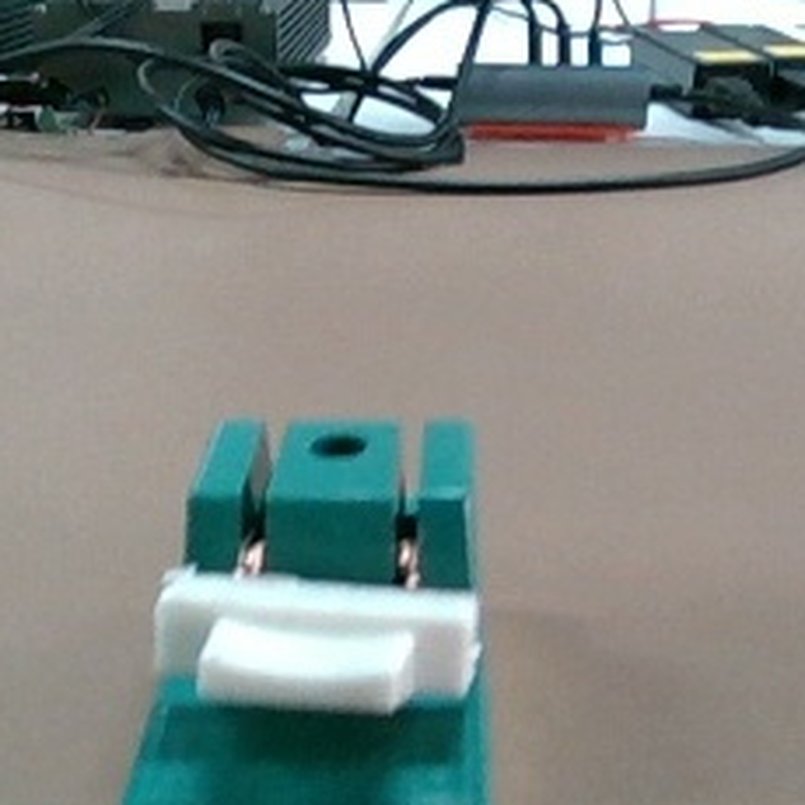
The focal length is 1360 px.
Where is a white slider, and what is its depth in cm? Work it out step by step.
Position in the image: (285, 642)
Opposite edges: (154, 630), (478, 657)
Span in pixels = sqrt((478 - 154)^2 + (657 - 630)^2) = 325 px
Real span: about 4.0 cm
Depth = focal length * real span / span in pixels = 1360 * 4.0 / 325 = 16.7 cm
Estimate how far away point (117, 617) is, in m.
0.251
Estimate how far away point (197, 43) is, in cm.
66.2
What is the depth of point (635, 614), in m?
0.254
